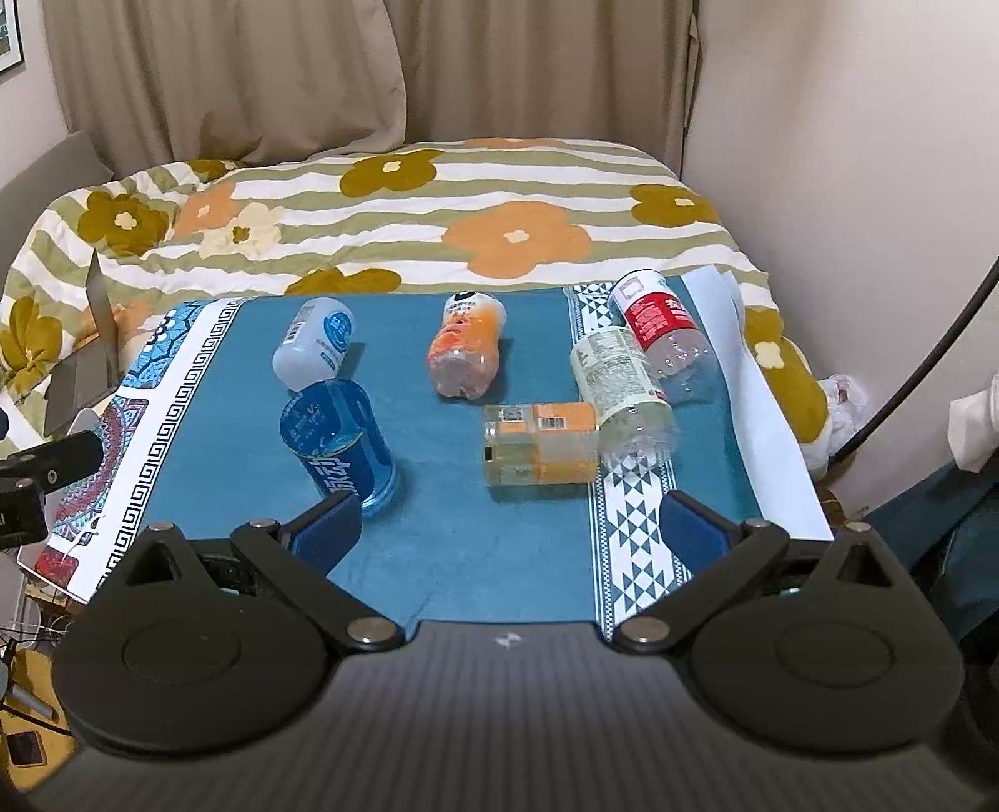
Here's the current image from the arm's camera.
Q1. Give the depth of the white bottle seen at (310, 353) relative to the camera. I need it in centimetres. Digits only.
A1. 36.2

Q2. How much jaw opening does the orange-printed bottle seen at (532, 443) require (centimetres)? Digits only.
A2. 7.4

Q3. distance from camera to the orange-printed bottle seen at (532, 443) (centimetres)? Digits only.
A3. 30.2

